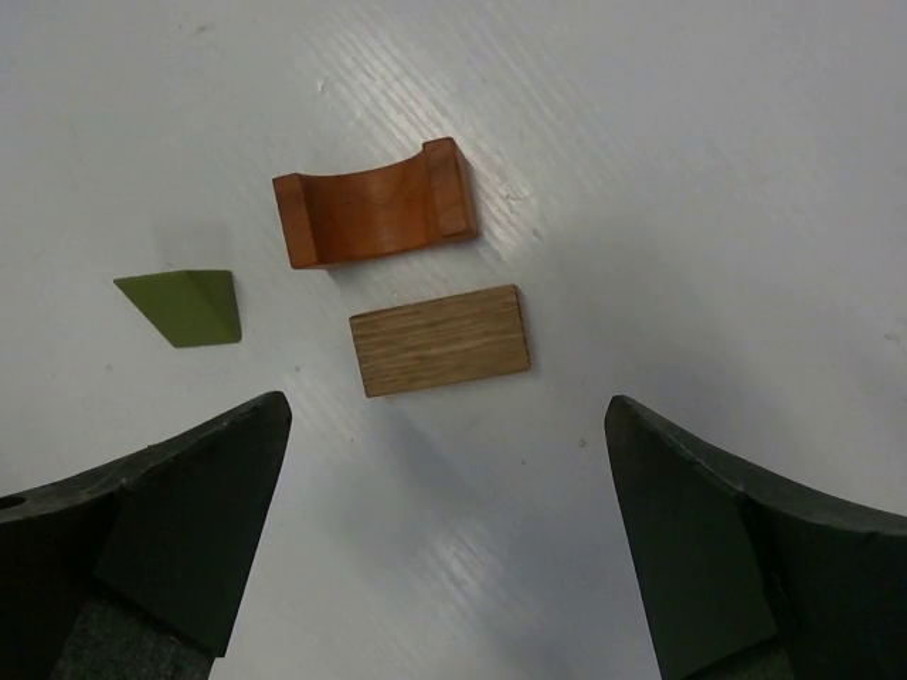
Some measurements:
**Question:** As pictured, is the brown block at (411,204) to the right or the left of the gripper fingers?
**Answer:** Left.

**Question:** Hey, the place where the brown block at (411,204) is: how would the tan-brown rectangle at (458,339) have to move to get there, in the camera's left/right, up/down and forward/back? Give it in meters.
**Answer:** Left by 0.016 metres, up by 0.045 metres and back by 0.003 metres.

